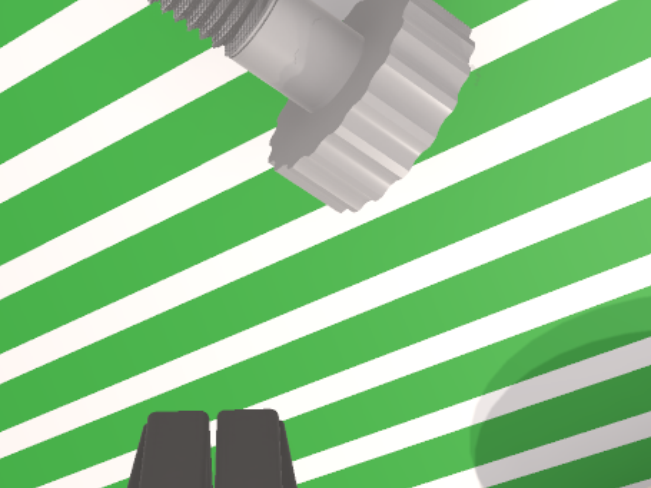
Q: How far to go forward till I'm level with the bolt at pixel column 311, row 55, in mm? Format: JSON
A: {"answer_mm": 95}
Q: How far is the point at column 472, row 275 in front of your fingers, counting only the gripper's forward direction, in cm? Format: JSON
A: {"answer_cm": 13.1}
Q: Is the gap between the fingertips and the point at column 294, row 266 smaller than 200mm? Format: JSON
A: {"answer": true}
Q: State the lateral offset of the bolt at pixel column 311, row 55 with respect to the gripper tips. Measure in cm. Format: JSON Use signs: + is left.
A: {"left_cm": -1.3}
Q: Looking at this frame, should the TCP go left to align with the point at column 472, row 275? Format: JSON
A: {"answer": false}
